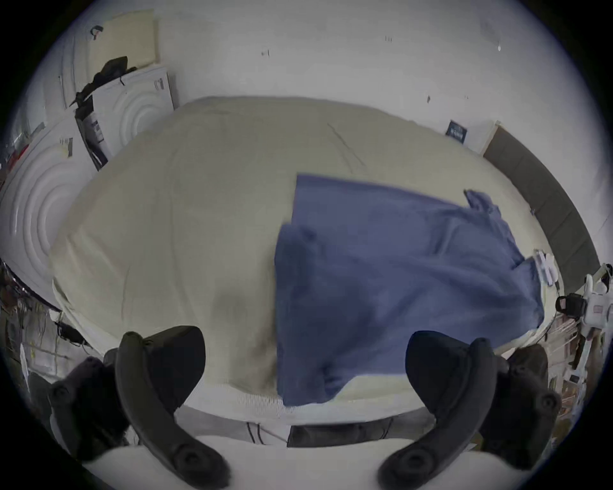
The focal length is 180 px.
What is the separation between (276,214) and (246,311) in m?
0.135

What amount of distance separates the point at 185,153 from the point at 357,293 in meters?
0.468

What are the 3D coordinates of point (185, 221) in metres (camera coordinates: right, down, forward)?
(-0.181, -0.036, 0.230)

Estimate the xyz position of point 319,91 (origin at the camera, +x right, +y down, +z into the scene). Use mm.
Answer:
(69, -866, 775)

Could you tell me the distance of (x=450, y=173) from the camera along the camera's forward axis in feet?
1.386

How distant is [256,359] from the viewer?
15.0cm

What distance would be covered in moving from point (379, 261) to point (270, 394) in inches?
7.79

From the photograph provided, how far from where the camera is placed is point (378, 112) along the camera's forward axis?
2.422 feet

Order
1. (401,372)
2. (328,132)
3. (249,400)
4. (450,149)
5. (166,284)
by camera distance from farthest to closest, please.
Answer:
(450,149) > (328,132) > (166,284) > (401,372) > (249,400)

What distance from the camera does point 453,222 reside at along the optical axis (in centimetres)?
27.1

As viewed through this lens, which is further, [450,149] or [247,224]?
[450,149]

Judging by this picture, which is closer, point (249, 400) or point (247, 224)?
point (249, 400)

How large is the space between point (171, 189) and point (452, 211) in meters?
0.552

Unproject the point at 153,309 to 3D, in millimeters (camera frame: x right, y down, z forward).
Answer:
(-183, 77, 156)

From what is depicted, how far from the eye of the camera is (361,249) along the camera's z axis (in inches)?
8.98

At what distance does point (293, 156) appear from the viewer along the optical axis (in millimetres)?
336

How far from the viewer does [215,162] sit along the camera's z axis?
31.5 cm

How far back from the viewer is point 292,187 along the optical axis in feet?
0.928

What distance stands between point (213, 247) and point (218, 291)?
60 mm

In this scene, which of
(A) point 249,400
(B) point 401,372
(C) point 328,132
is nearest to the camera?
(A) point 249,400

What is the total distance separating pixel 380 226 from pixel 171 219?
0.321 meters

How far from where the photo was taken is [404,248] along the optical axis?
0.236m

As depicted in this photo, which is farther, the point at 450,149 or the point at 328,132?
the point at 450,149
